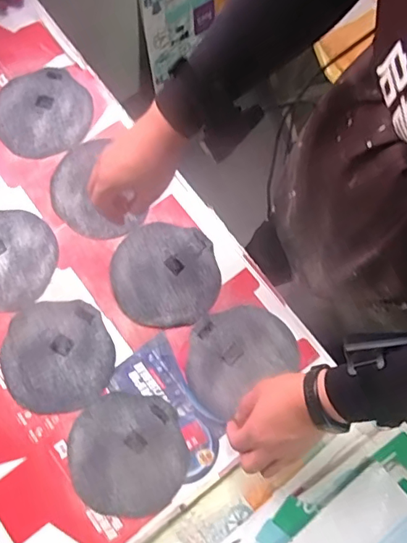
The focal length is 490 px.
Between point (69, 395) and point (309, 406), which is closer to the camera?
point (309, 406)

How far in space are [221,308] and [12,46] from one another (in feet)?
1.768

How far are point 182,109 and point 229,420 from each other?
379mm

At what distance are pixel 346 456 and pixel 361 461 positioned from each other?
0.019 meters

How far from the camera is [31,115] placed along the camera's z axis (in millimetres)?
729

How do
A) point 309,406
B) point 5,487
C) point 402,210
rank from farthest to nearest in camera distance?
point 5,487 > point 309,406 > point 402,210

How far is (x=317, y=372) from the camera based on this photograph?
536 millimetres

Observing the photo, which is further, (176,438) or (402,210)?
(176,438)

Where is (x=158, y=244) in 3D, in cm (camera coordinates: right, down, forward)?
(-6.7, -3.6, 68.6)

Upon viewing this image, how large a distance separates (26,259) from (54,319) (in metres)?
0.095

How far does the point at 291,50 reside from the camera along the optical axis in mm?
479

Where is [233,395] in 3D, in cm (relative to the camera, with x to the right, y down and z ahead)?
(3.7, 16.4, 64.4)

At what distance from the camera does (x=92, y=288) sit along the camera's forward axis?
662mm

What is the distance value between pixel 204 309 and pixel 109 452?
0.222 m

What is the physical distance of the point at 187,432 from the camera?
0.626 meters

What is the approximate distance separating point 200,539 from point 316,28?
0.587m

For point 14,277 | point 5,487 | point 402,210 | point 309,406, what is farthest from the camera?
point 14,277

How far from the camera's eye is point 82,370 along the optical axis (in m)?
0.633

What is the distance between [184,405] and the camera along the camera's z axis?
0.634 metres

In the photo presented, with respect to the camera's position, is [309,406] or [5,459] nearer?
[309,406]

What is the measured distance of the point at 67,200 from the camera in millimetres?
692

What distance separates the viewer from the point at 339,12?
46.1cm

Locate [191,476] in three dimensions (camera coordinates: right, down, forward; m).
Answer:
(-0.018, 0.259, 0.614)
